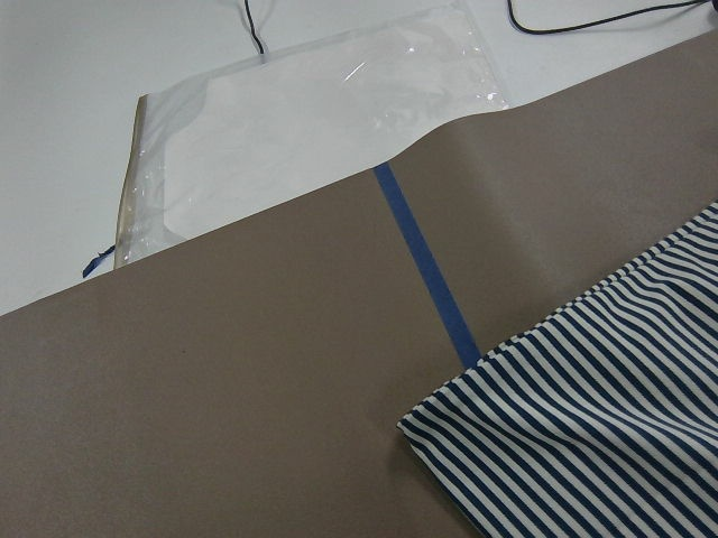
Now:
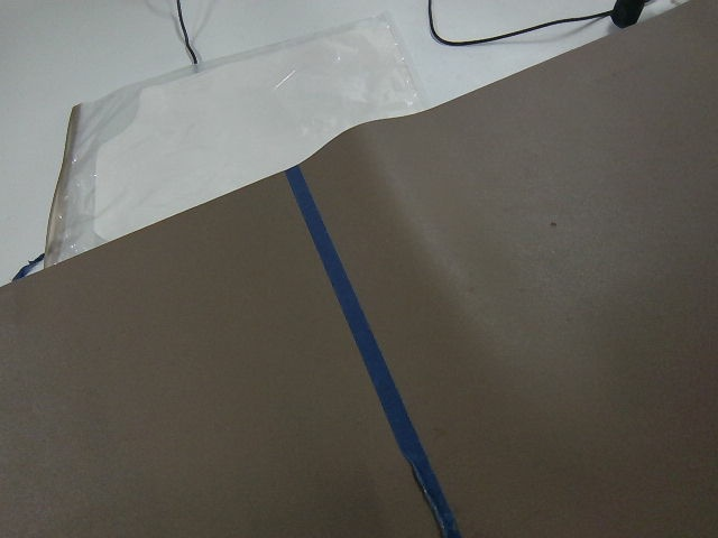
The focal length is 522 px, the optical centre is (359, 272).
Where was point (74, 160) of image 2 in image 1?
[142, 152]
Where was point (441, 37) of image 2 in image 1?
[522, 25]
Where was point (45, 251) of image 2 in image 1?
[115, 243]
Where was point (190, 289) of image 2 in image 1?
[277, 292]
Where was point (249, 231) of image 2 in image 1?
[337, 231]
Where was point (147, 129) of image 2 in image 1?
[215, 121]
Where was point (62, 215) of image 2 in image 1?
[131, 208]
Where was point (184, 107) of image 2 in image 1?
[252, 98]
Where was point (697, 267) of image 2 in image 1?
out of view
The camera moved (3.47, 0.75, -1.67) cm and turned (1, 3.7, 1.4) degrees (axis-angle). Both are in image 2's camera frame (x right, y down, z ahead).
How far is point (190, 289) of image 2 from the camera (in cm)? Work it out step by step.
Match in image 1: (277, 292)
Lens distortion: small
With the camera's turn undone = (277, 292) rotated by (-1, -3.7, -1.4) degrees = (243, 304)
Disparity in x = 243 − 190 = 53 px
Pixels from centre = 243 − 359 = -116 px
Depth = (focal length × move right − pixels from centre × move ahead) ÷ disparity = (522 × 3.47 − (-116) × (-1.67)) ÷ 53 = (1811.34 − 193.72) ÷ 53 = 1617.62 ÷ 53 = 30.5 cm
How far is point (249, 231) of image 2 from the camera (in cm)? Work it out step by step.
Match in image 1: (337, 231)
Lens distortion: small
With the camera's turn undone = (337, 231) rotated by (-1, -3.7, -1.4) degrees = (302, 241)
Disparity in x = 302 − 249 = 53 px
Pixels from centre = 302 − 359 = -57 px
Depth = (focal length × move right − pixels from centre × move ahead) ÷ disparity = (522 × 3.47 − (-57) × (-1.67)) ÷ 53 = (1811.34 − 95.19) ÷ 53 = 1716.15 ÷ 53 = 32.4 cm
